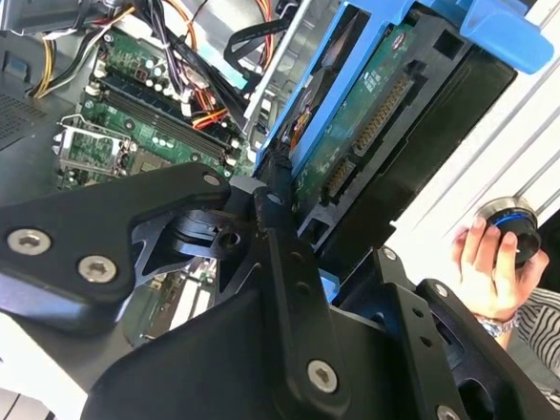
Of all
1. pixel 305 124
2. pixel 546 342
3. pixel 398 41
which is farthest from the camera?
pixel 546 342

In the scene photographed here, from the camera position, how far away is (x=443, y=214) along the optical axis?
0.461 meters

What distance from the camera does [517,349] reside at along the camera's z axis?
76.2cm

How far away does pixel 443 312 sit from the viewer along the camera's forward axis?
0.356 ft

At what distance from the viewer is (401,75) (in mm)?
108

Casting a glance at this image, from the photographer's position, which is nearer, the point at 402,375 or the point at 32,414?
the point at 402,375

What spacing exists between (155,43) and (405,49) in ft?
1.041

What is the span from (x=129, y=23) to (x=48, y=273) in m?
0.363

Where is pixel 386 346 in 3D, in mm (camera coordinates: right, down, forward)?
(25, 31, 86)

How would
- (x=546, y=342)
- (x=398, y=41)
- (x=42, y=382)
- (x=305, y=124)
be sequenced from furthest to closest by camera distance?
1. (x=546, y=342)
2. (x=305, y=124)
3. (x=398, y=41)
4. (x=42, y=382)

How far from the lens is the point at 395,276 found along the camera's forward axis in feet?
0.370

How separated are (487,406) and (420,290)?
35 millimetres

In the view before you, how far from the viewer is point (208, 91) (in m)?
0.328

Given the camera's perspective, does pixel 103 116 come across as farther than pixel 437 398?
Yes

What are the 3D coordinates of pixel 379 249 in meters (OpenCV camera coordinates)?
(0.032, 0.013, 0.123)

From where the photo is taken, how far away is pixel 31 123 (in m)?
0.340

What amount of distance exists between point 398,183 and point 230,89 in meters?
0.234

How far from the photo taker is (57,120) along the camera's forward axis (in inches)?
14.48

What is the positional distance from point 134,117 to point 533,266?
18.82 inches

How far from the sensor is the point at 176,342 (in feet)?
0.210

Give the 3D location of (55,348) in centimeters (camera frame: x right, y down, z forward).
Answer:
(-3.6, 2.2, 6.0)

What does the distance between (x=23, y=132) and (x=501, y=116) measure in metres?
0.464

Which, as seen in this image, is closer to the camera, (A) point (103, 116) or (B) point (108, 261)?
(B) point (108, 261)
